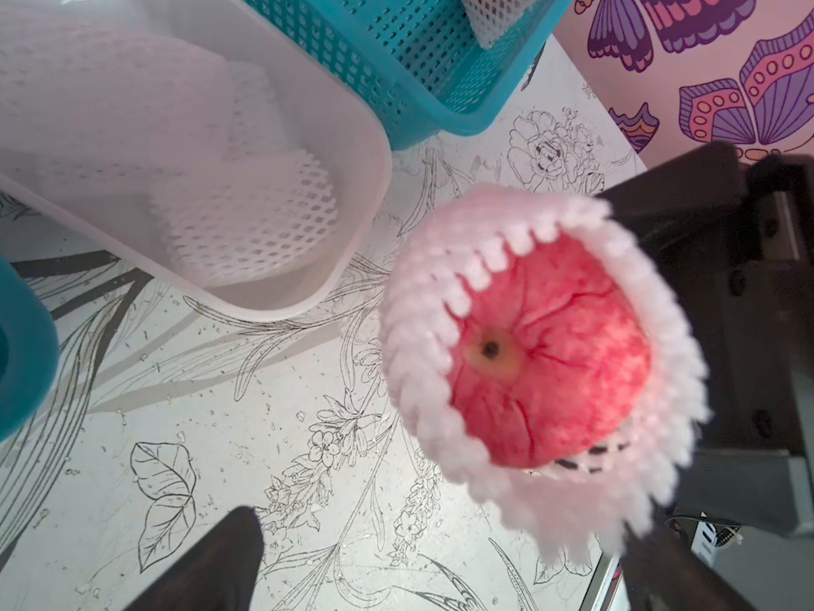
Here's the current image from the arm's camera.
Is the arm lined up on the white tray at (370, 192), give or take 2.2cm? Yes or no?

No.

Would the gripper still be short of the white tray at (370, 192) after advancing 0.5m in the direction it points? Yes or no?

No.

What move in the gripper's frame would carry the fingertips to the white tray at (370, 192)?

Left by 5.0cm; up by 2.2cm; forward by 21.7cm.

